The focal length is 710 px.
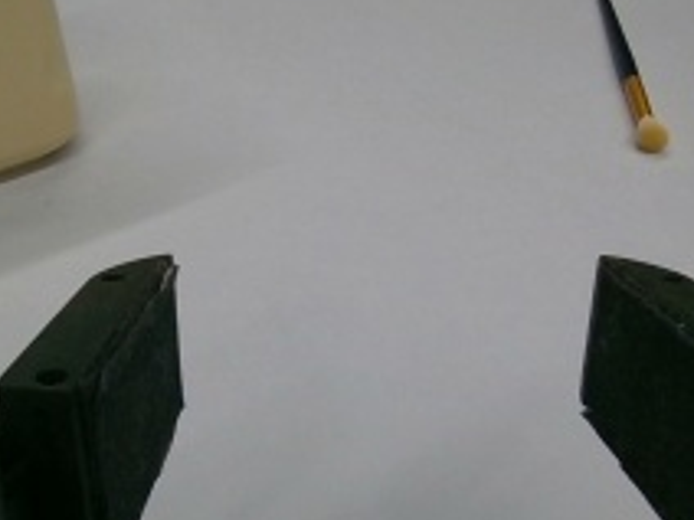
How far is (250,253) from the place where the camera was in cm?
23.7

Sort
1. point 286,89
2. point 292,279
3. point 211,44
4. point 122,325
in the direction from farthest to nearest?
point 211,44 > point 286,89 > point 292,279 > point 122,325

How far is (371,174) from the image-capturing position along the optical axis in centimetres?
27.5

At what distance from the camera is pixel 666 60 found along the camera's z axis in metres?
0.361

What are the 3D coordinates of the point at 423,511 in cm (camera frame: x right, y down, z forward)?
(1.9, 6.1, 16.9)

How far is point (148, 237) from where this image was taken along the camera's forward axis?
0.791 ft

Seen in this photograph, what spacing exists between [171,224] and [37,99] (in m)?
0.066

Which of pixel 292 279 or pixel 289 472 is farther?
pixel 292 279

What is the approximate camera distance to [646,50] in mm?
369

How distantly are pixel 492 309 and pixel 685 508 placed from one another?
0.140 m

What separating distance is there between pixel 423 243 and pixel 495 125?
87mm

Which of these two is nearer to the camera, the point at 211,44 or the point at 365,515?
the point at 365,515

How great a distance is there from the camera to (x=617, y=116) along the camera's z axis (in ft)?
1.044

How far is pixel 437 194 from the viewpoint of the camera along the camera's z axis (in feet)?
0.877

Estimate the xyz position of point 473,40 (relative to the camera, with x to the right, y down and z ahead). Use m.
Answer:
(0.064, -0.111, 0.368)

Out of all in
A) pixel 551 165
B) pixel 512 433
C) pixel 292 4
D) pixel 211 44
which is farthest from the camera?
pixel 292 4

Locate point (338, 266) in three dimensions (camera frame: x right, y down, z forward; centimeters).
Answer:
(-0.3, 0.2, 23.4)

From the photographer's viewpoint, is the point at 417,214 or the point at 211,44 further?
the point at 211,44

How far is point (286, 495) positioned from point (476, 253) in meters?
0.111

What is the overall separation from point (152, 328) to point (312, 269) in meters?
0.142

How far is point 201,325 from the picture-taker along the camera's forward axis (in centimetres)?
21.1

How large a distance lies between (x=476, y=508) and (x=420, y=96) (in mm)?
202

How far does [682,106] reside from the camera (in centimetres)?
32.8
